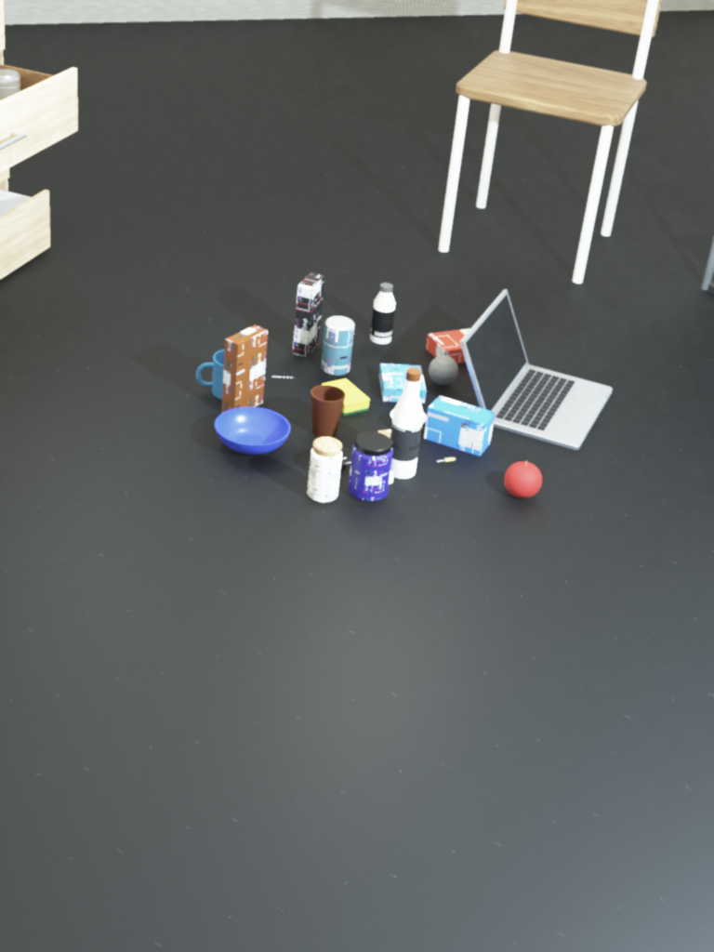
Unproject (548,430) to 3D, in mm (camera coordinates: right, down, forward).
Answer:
(417, -98, 3051)

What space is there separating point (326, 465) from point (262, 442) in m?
0.258

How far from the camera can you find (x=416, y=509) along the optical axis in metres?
2.761

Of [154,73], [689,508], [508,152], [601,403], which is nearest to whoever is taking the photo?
[689,508]

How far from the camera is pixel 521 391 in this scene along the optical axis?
10.462 feet

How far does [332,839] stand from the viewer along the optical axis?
2.010 m

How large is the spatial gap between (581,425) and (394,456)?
1.624 feet

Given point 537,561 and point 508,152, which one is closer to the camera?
point 537,561

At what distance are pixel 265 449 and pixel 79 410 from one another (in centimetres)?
42.6

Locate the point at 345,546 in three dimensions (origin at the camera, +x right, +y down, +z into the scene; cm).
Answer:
(-2.2, 13.1, 263.0)

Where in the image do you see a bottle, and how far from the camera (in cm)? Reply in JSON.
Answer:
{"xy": [407, 427], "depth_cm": 278.7}

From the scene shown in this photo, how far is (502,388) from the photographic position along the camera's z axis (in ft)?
10.349

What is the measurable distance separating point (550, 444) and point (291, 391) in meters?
0.581

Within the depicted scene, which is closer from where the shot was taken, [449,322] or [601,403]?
[601,403]

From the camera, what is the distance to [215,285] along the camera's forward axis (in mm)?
3538

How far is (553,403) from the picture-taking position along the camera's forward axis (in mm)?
3159

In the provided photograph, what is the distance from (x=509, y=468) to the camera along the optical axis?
9.245ft

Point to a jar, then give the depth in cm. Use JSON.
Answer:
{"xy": [324, 469], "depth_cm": 270.0}

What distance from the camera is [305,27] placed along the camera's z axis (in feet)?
18.659
